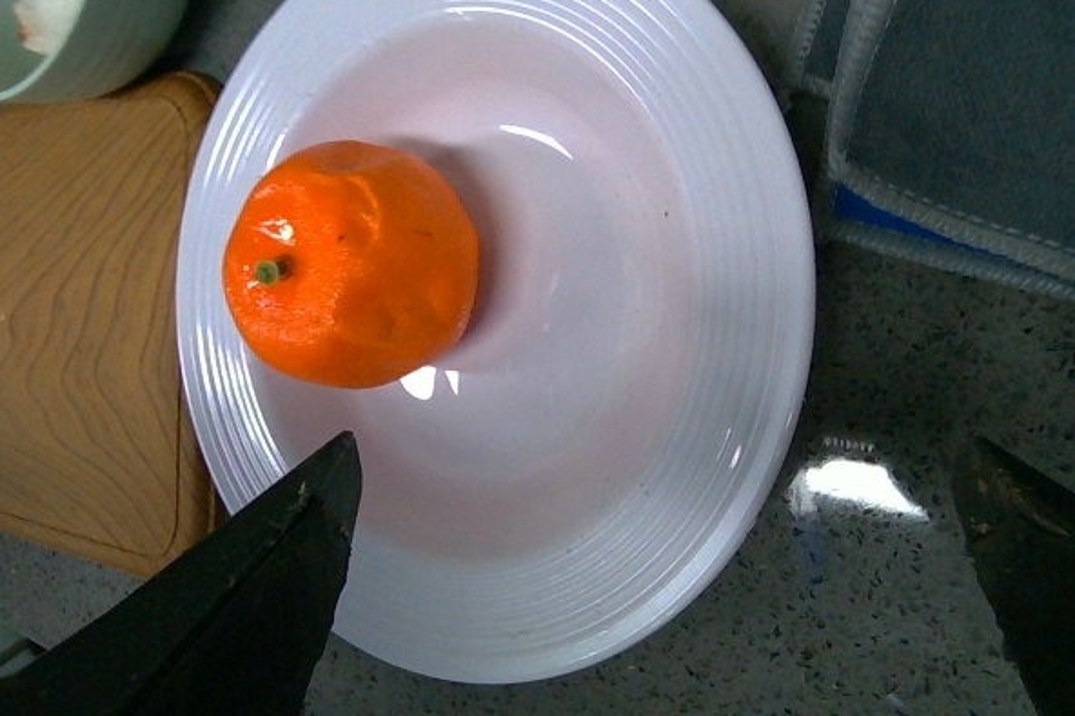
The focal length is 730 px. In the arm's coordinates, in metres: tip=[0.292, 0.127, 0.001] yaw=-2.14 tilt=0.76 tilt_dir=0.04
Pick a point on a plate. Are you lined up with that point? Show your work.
Plate: at (727, 208)
Going straight down, the gripper lands at: (763, 411)
Gap right in the image ≈ -0.009 m
Gap up in the image ≈ 0.047 m
Image right, in the arm's axes = (cos(yaw), sin(yaw)) = (cos(-2.14), sin(-2.14)) = (-0.539, -0.842)
Image up, in the arm's axes = (-sin(yaw), cos(yaw)) = (0.842, -0.539)
Move = gap right * image right + gap up * image up = -0.009 * (-0.539, -0.842) + 0.047 * (0.842, -0.539) = (0.044, -0.018) m
Goal = tip + move = (0.292, 0.127) + (0.044, -0.018) = (0.336, 0.109) m
Length of the move = sqrt(0.044^2 + (-0.018)^2) = 0.048 m
Lined up (within 0.02 m)? 0.048 >= 0.02, so no
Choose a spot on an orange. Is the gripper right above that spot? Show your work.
Orange: at (351, 268)
Going straight down, the gripper lands at: (763, 411)
Gap right in the image ≈ -0.100 m
Gap up in the image ≈ 0.032 m
Image right, in the arm's axes = (cos(yaw), sin(yaw)) = (cos(-2.14), sin(-2.14)) = (-0.539, -0.842)
Image up, in the arm's axes = (-sin(yaw), cos(yaw)) = (0.842, -0.539)
Move = gap right * image right + gap up * image up = -0.100 * (-0.539, -0.842) + 0.032 * (0.842, -0.539) = (0.081, 0.067) m
Goal = tip + move = (0.292, 0.127) + (0.081, 0.067) = (0.373, 0.194) m
Length of the move = sqrt(0.081^2 + 0.067^2) = 0.105 m
Lined up (within 0.02 m)? 0.105 >= 0.02, so no
